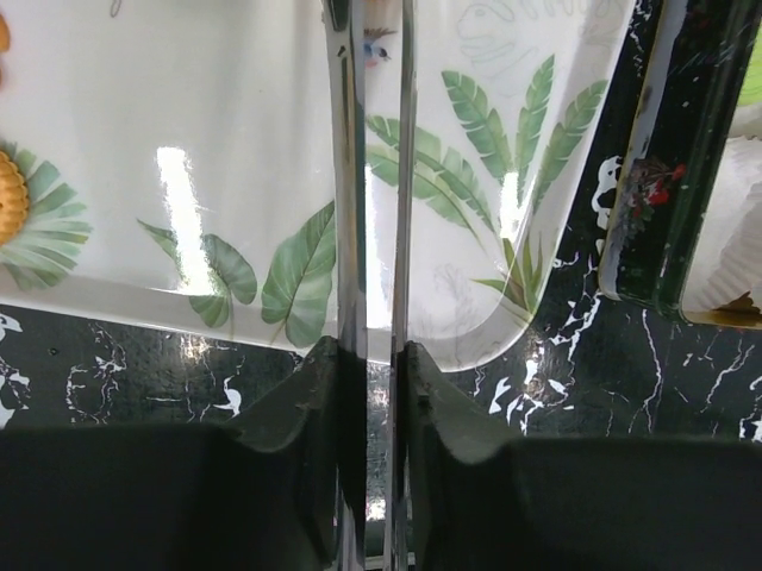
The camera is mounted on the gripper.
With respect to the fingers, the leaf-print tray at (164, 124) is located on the left.
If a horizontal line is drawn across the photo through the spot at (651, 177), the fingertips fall below it.
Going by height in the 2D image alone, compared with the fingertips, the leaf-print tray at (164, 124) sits higher.
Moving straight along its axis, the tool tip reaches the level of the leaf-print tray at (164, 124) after 8.9 centimetres.
